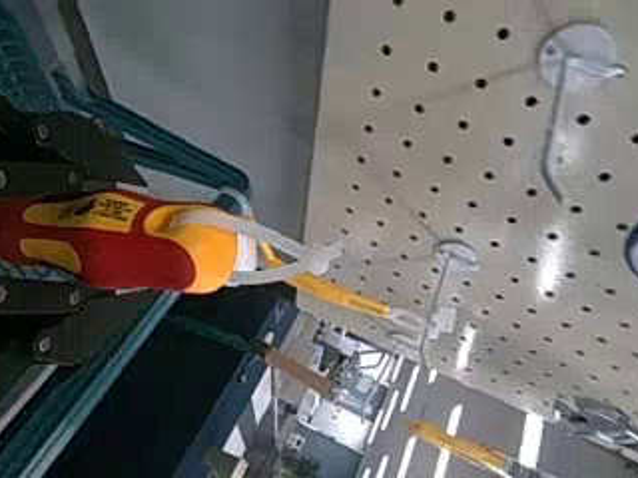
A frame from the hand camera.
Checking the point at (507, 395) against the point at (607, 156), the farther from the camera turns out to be the point at (507, 395).
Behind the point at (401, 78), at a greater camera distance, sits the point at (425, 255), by 10.6 cm.
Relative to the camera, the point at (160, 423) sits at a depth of 131.2 cm.
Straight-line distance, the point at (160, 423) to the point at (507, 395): 115.0 cm.
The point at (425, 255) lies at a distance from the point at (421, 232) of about 2.8 cm.
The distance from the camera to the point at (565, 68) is 20.2 cm.
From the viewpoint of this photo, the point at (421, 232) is 35.0 cm away.
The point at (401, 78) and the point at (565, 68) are 9.1 cm apart.
